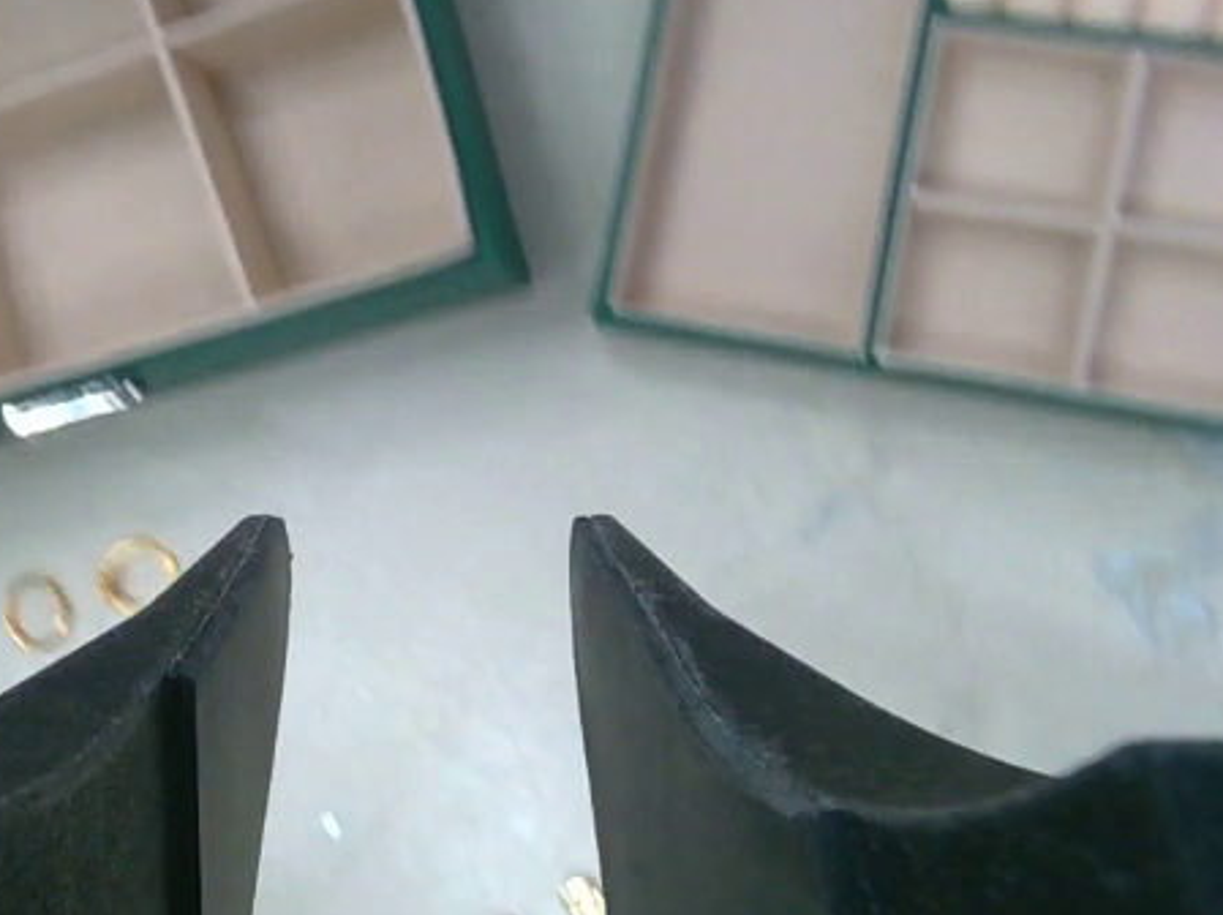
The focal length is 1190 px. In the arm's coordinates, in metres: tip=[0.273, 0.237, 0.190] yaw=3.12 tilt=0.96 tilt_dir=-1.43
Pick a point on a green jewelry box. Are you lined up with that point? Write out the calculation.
Green jewelry box: pixel (44, 167)
Where the gripper would land if lowered straight down: (581, 504)
Gap right in the image ≈ -0.158 m
Gap up in the image ≈ 0.099 m
Image right, in the arm's axes = (cos(yaw), sin(yaw)) = (cos(3.12), sin(3.12)) = (-1.000, 0.022)
Image up, in the arm's axes = (-sin(yaw), cos(yaw)) = (-0.022, -1.000)
Move = gap right · image right + gap up · image up = -0.158 · (-1.000, 0.022) + 0.099 · (-0.022, -1.000) = (0.156, -0.102) m
New position = tip + move = (0.273, 0.237) + (0.156, -0.102) = (0.429, 0.135) m
Distance to move = √(0.156² + (-0.102)²) = 0.186 m
Lined up (within 0.02 m)? 0.186 ≥ 0.02, so no
